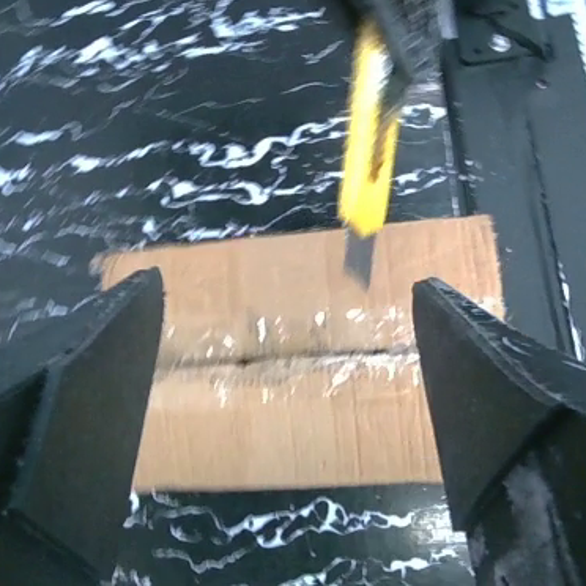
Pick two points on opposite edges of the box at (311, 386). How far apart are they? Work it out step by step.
Real span ≈ 14.6 cm
Edge pixels: (296, 235), (321, 486)
Apparent span = √((321 - 296)² + (486 - 235)²) = 252 px
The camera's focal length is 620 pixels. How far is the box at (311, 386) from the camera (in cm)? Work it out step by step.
Distance = focal length × real span / apparent span = 620 × 14.6 / 252 = 35.9 cm
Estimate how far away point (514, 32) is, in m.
0.562
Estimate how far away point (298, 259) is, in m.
0.379
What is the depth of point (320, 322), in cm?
36.7
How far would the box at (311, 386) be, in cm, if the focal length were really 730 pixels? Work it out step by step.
Distance = focal length × real span / apparent span = 730 × 14.6 / 252 = 42.3 cm
